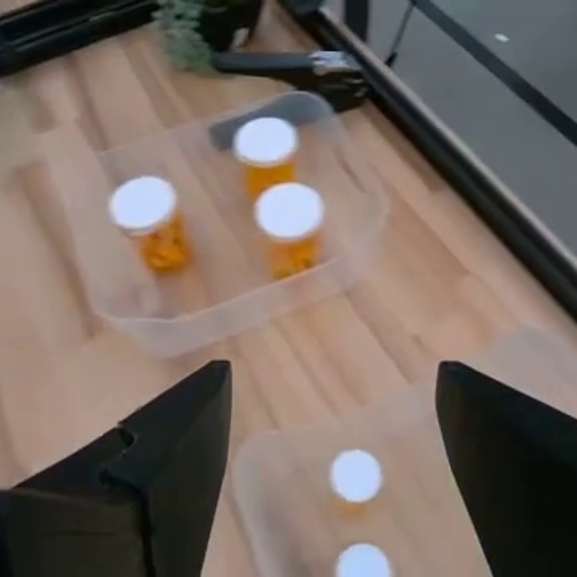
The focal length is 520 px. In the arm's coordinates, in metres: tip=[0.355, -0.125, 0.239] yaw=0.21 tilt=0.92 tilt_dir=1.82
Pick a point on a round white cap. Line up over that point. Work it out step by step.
Round white cap: at (356, 478)
Going straight down, the gripper lands at: (335, 535)
Gap right in the image ~ 0.011 m
Gap up in the image ~ 0.018 m
Image right, in the arm's axes = (cos(yaw), sin(yaw)) = (cos(0.21), sin(0.21)) = (0.978, 0.208)
Image up, in the arm's axes = (-sin(yaw), cos(yaw)) = (-0.208, 0.978)
Move = gap right * image right + gap up * image up = 0.011 * (0.978, 0.208) + 0.018 * (-0.208, 0.978) = (0.007, 0.020) m
New position = tip + move = (0.355, -0.125) + (0.007, 0.020) = (0.362, -0.105) m
Length of the move = sqrt(0.007**2 + 0.020**2) = 0.021 m
Already lined up (within 0.02 m)? 0.021 >= 0.02, so no
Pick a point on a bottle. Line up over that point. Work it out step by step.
Bottle: at (143, 201)
Going straight down, the gripper lands at: (335, 535)
Gap right in the image ~ -0.124 m
Gap up in the image ~ 0.200 m
Image right, in the arm's axes = (cos(yaw), sin(yaw)) = (cos(0.21), sin(0.21)) = (0.978, 0.208)
Image up, in the arm's axes = (-sin(yaw), cos(yaw)) = (-0.208, 0.978)
Move = gap right * image right + gap up * image up = -0.124 * (0.978, 0.208) + 0.200 * (-0.208, 0.978) = (-0.163, 0.170) m
New position = tip + move = (0.355, -0.125) + (-0.163, 0.170) = (0.192, 0.045) m
Length of the move = sqrt((-0.163)**2 + 0.170**2) = 0.236 m
Already lined up (within 0.02 m)? 0.236 >= 0.02, so no
